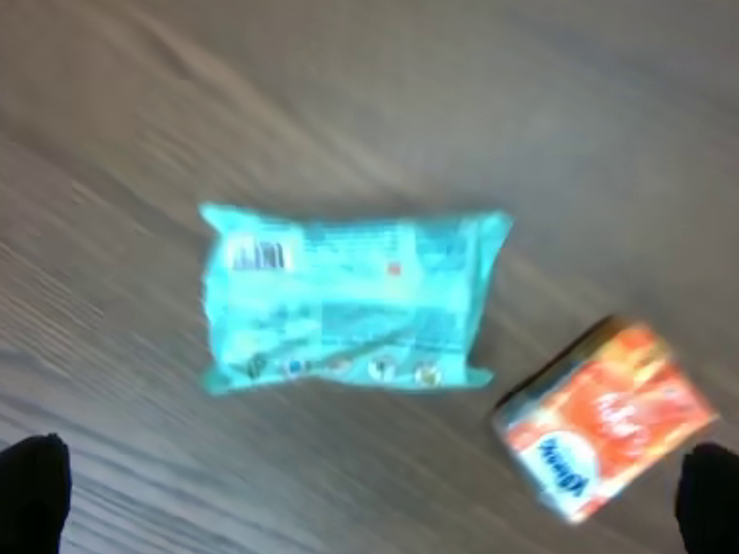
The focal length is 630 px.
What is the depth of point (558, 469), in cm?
26.1
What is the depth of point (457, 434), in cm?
28.8
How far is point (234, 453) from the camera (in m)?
0.29
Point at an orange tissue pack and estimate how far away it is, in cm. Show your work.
Pixel: (607, 410)
Endpoints: (525, 473), (672, 359)
Size in the image = sqrt((672 - 525)**2 + (473 - 359)**2) = 186 px
Real size ~ 7.7 cm
Depth = focal length * real size / size in the image = 630 * 7.7 / 186 = 26.1 cm
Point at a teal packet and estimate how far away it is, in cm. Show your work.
Pixel: (342, 303)
Endpoints: (205, 298), (484, 298)
Size in the image = 484 - 205 = 279 px
Real size ~ 12.1 cm
Depth = focal length * real size / size in the image = 630 * 12.1 / 279 = 27.3 cm
